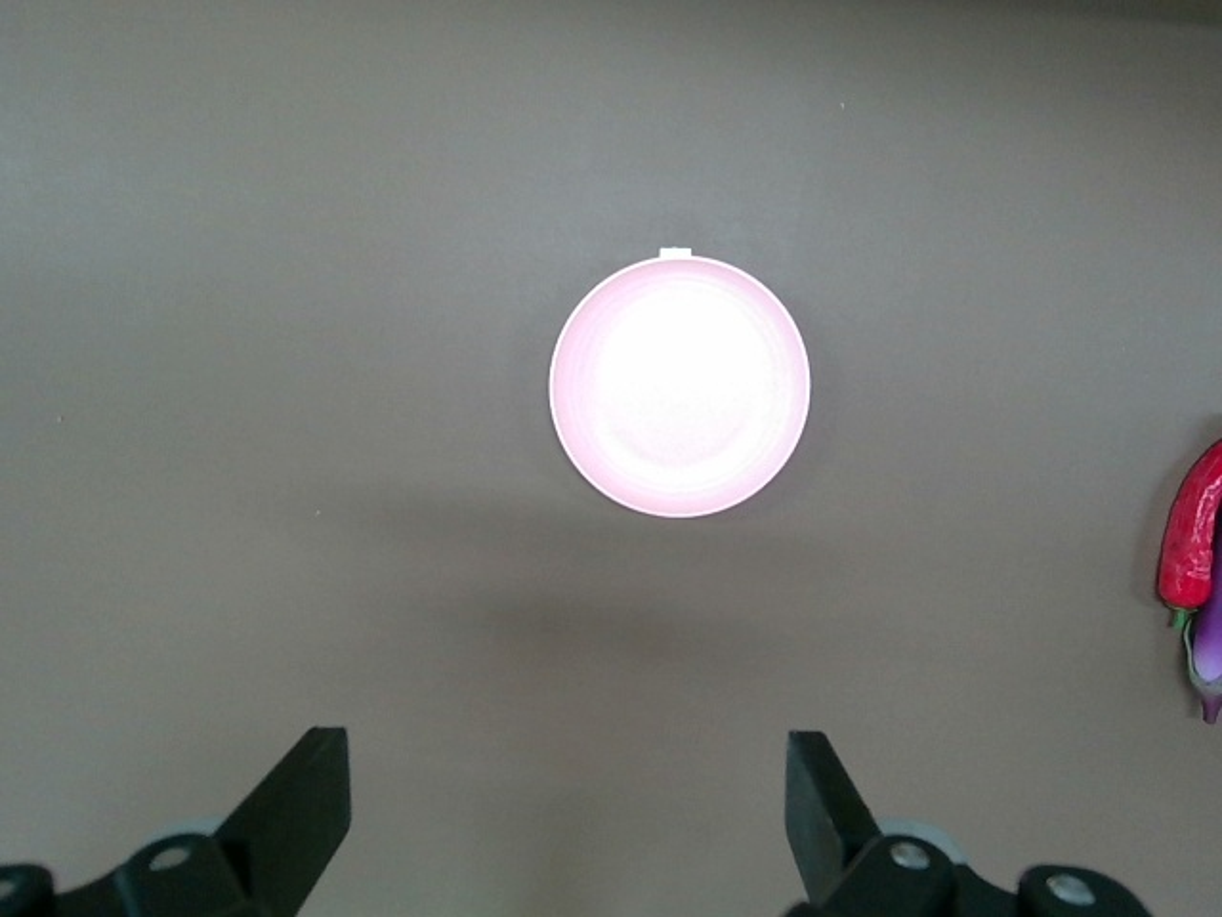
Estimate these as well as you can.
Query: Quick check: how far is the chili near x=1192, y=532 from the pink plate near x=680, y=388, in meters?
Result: 0.415 m
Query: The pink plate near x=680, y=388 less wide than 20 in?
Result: yep
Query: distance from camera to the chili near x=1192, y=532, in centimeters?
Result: 57.3 cm
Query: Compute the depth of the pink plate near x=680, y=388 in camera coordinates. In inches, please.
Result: 22.8 in
